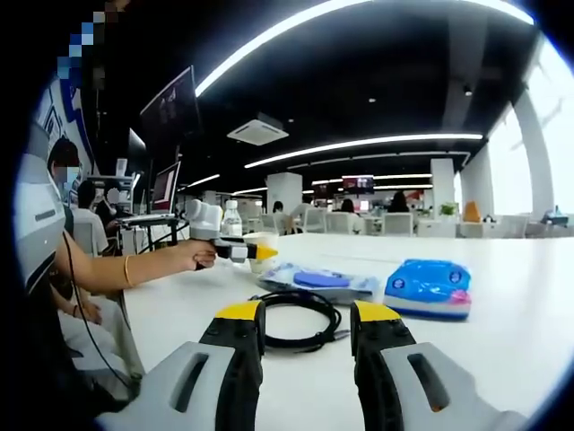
Need depth of the point at x=325, y=215 from the camera. Use feet. Tell me briefly.

Looks like 10.5 feet.

Now find how far the point at x=315, y=254 is from the point at x=445, y=227. Use feet. Tell me briefly.

Straight line: 10.4 feet.

how far between the point at x=368, y=109 and the point at x=325, y=215
Use feet. Tell me briefly.

About 7.0 feet apart.

Could you estimate how far the point at x=400, y=91 is from the camera? Use feet. Tell me briefly.

Around 7.4 feet.

From where this photo was taken, how far away is the point at x=368, y=109? Use feet. Tell me briefly.

Looks like 9.7 feet.

depth of the point at x=387, y=312
Use feet. Tell me briefly.

Depth: 0.3 feet.

The point at x=315, y=254 is less than 4.8 feet from camera, true? Answer yes or no.

yes

